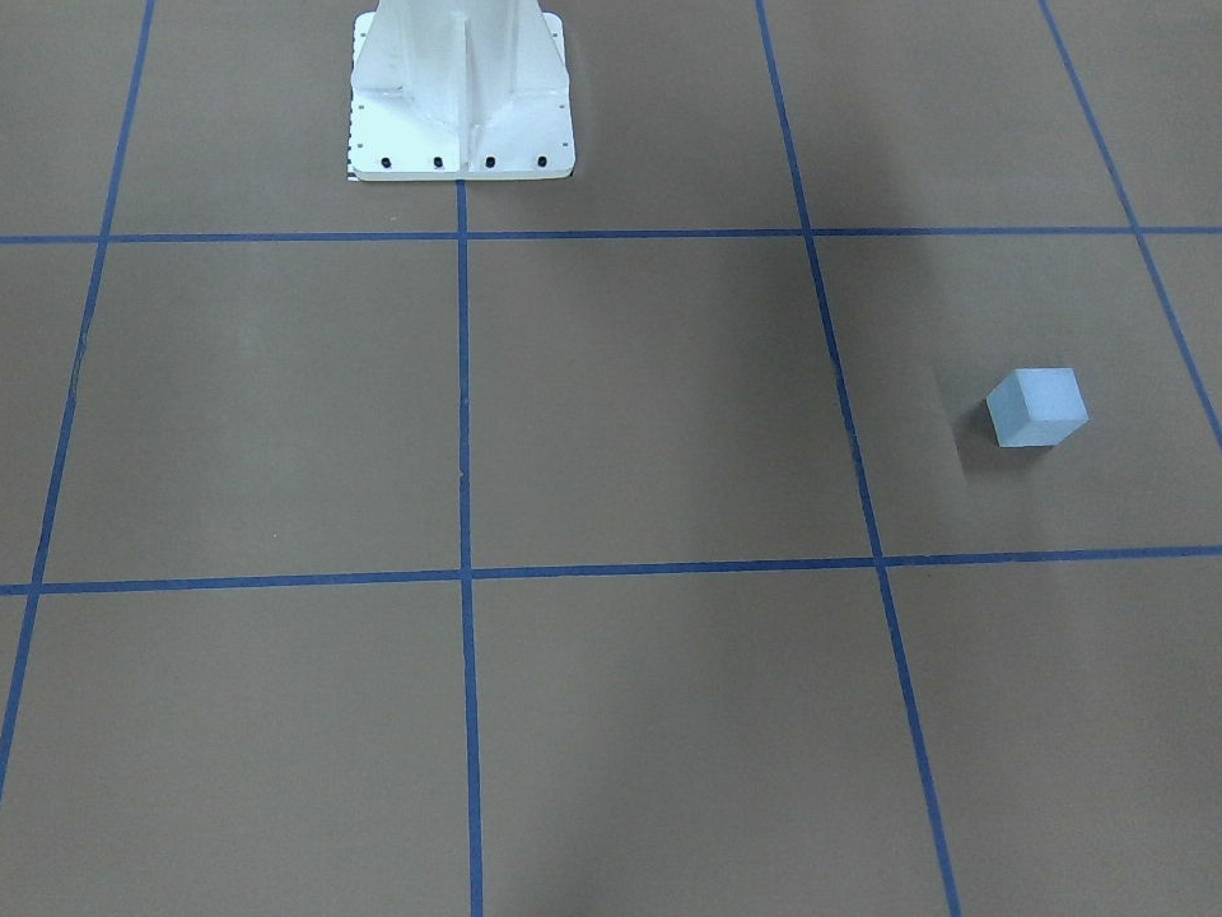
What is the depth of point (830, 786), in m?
0.771
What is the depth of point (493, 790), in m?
0.753
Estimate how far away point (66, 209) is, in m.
0.980
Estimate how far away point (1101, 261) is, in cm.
102.4
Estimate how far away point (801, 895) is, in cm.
73.0
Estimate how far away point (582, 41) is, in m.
1.127
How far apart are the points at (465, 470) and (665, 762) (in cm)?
33.2
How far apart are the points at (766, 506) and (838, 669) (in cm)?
16.9
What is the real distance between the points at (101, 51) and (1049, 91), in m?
1.200
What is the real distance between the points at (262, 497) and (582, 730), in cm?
37.5
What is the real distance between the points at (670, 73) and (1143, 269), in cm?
60.8
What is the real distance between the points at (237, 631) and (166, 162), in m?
0.567
